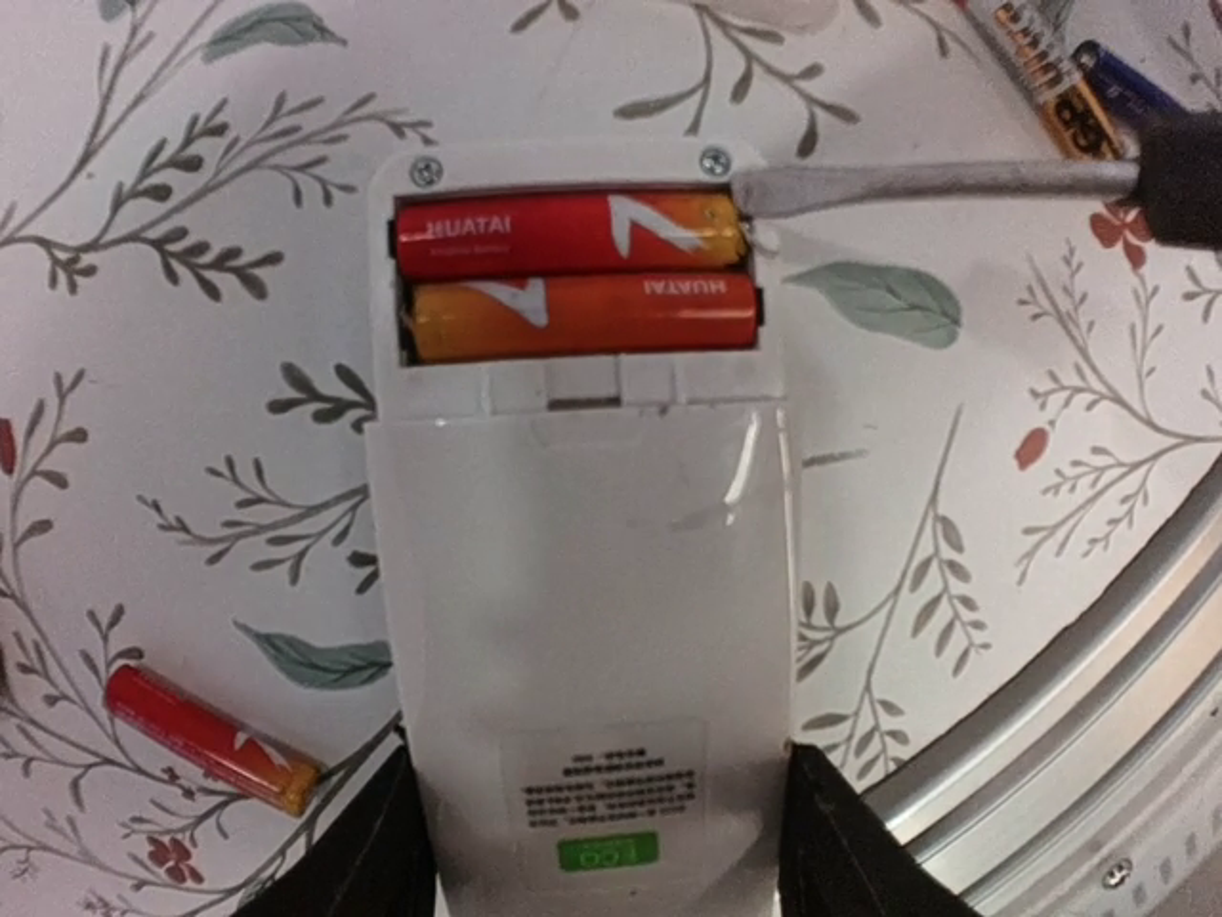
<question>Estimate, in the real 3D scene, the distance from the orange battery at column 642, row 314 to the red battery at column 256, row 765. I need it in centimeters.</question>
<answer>approx 9.7cm</answer>
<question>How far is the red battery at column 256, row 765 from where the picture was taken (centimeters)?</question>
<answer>It's 9.3cm away.</answer>
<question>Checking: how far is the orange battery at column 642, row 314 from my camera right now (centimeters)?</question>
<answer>Its depth is about 7.8cm.</answer>
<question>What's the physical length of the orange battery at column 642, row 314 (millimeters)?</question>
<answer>I'd say 43mm.</answer>
